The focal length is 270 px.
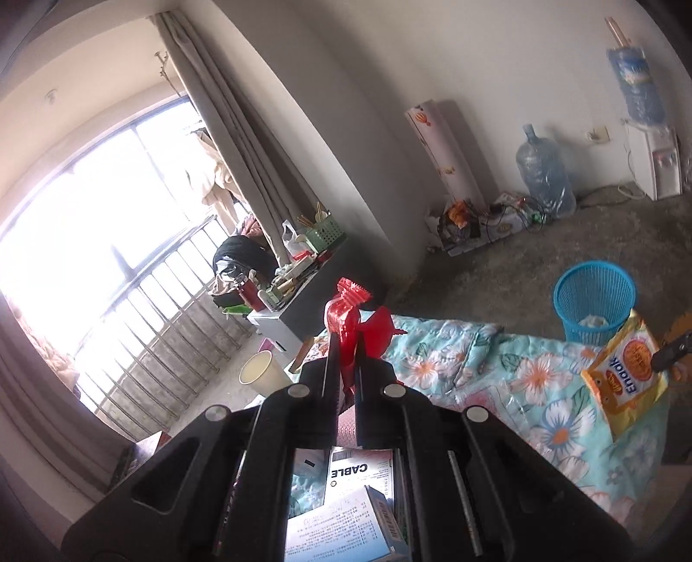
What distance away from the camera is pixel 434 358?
0.319 meters

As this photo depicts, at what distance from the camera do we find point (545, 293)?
0.806 metres

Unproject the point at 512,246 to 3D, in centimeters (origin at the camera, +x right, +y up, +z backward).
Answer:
(81.5, 14.1, -113.2)

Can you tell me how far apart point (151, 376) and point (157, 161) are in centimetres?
185.1

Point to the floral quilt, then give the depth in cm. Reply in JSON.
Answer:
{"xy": [498, 381], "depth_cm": 24.3}

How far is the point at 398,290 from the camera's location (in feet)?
4.790

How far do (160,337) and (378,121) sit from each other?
227.1cm

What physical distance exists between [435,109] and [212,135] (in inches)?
46.32

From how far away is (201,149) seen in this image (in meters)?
1.563

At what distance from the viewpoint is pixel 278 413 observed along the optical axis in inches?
2.71

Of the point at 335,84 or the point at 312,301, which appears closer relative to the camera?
the point at 312,301

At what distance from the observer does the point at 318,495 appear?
23.0cm

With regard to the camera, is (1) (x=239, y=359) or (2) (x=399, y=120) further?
(1) (x=239, y=359)

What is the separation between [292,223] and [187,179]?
1.226m

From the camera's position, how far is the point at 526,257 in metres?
1.017

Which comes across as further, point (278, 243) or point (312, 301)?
point (278, 243)

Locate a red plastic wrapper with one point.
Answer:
(353, 318)

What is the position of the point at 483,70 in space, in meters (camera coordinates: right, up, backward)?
(0.714, 1.079, -0.952)

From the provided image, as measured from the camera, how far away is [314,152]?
4.043ft
